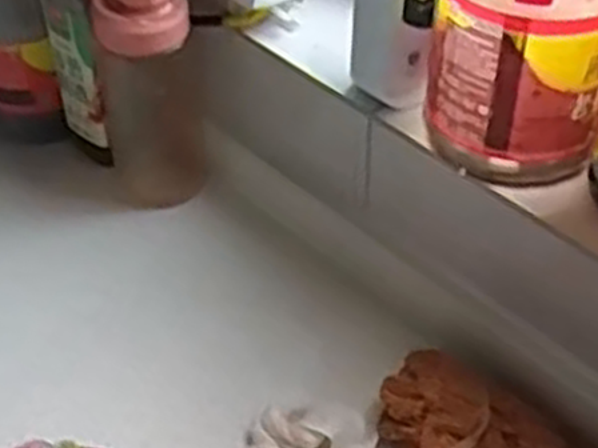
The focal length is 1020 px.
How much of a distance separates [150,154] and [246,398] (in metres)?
0.225

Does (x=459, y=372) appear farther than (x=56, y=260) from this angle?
No

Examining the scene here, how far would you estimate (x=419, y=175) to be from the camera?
0.710 metres

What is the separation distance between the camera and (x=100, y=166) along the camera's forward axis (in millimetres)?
852

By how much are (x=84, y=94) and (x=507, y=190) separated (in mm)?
355

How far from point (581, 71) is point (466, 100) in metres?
0.067

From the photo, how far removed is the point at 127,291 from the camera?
77.1 cm

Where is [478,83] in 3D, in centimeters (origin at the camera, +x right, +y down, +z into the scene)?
(10.2, -8.0, 58.9)

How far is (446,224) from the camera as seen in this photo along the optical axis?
28.16 inches

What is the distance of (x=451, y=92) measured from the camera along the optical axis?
0.608 meters

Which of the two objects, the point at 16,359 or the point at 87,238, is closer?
the point at 16,359

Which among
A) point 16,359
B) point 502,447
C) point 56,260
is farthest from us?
point 56,260

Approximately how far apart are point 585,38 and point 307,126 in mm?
287

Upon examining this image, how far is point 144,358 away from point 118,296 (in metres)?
0.059

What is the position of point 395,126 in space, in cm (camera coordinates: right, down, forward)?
(6.5, -6.6, 69.4)

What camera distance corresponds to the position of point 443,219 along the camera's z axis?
71.4 centimetres

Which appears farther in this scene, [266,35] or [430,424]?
[266,35]

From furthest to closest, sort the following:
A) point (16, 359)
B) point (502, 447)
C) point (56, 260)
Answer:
1. point (56, 260)
2. point (16, 359)
3. point (502, 447)

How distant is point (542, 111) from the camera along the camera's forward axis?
1.915 ft

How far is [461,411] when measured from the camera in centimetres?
62.6

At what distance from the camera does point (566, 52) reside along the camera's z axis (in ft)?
1.836

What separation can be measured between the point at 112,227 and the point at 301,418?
0.258 meters

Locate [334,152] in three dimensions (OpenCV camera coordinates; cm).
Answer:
(2.8, -5.6, 81.3)
